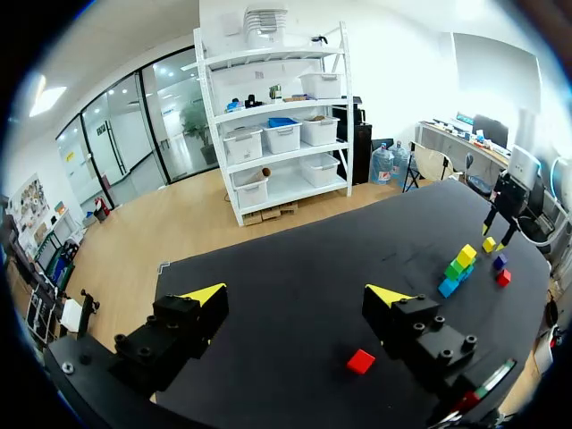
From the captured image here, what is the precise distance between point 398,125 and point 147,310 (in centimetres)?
340.0

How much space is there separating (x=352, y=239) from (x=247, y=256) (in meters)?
0.247

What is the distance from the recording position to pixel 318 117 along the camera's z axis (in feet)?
5.143

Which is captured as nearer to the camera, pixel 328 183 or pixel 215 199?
pixel 328 183

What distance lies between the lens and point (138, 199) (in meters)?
2.401

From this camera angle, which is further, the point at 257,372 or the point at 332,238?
the point at 332,238

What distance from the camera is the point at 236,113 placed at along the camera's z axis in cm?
116.0

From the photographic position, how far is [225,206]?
1.947m

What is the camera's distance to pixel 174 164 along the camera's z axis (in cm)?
255.7

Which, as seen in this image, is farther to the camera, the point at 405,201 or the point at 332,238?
the point at 405,201

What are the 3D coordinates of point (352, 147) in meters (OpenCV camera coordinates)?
(0.533, -0.658, 1.586)

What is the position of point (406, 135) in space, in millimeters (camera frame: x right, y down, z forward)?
(1625, -1211, 2196)

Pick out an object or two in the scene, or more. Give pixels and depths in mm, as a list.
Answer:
- red cube (362, 362): 194 mm

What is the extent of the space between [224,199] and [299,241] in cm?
182.4

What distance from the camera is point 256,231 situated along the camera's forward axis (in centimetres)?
158.5

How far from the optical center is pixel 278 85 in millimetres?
1207

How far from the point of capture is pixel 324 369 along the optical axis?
213mm

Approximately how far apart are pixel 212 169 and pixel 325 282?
3.014m
